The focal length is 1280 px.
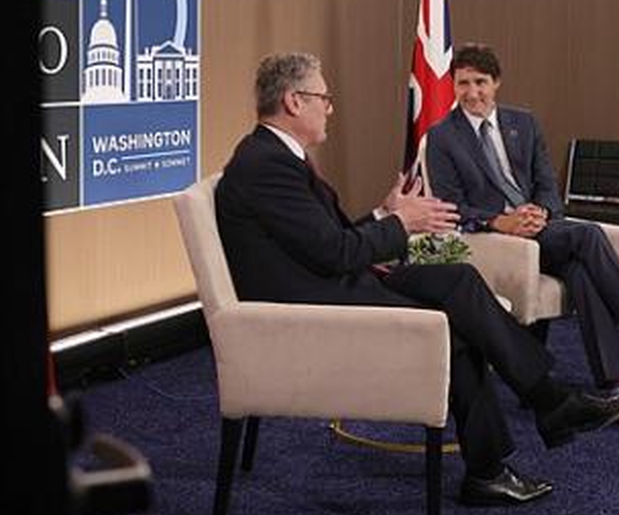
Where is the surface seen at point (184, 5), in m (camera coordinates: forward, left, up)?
(5.46, 0.54, 1.08)

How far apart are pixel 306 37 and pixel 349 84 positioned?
1.88 feet

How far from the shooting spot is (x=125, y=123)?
5159 millimetres

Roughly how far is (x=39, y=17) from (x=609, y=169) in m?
6.46

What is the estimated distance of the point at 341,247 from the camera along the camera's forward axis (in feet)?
11.6

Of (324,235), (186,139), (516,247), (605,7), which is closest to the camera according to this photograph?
(324,235)

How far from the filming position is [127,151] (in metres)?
5.21

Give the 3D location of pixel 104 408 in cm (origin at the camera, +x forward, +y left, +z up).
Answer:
(464, 73, -54)

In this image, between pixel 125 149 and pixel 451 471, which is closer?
pixel 451 471

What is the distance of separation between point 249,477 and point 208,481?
12 centimetres

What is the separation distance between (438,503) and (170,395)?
1.74m

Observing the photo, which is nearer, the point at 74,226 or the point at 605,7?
the point at 74,226

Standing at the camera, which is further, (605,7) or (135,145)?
(605,7)

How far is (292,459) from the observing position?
4.04m

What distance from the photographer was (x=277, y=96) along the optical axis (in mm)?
3612

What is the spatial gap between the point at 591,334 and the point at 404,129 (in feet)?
10.2

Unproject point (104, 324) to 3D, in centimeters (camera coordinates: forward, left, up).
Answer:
(523, 83, -27)

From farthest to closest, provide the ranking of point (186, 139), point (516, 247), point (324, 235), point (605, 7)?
point (605, 7), point (186, 139), point (516, 247), point (324, 235)

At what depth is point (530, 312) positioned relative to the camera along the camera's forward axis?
4672mm

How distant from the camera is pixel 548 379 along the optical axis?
398 cm

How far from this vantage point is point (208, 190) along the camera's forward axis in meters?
3.54

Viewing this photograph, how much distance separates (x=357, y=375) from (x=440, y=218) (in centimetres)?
82

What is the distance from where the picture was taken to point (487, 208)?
5002 millimetres
